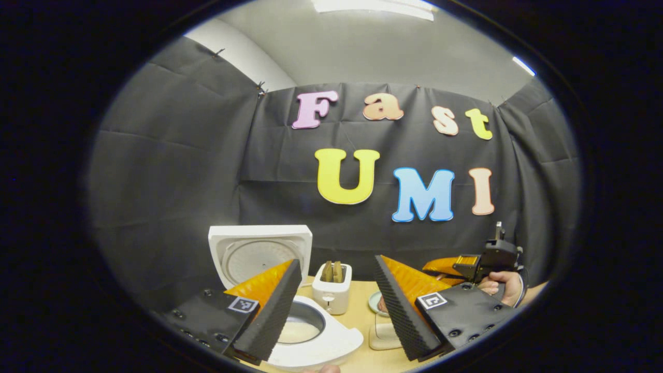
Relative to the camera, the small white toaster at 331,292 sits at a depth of 17.7 inches.
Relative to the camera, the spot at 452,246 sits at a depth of 26.6 inches.
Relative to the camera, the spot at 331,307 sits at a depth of 17.5 inches.
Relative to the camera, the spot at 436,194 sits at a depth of 29.3 inches.
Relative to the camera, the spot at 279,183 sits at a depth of 36.4 inches.
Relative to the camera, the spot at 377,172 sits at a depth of 33.2 inches.
